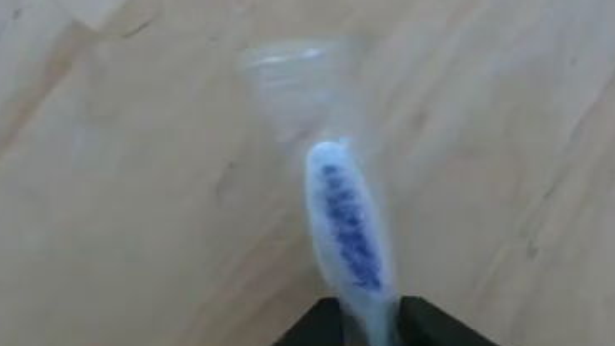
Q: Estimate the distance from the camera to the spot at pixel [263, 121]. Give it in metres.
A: 0.112 m.
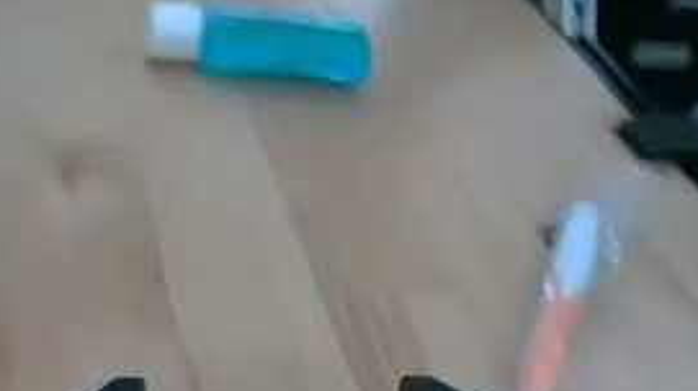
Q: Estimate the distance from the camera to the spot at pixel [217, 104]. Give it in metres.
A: 0.319 m.
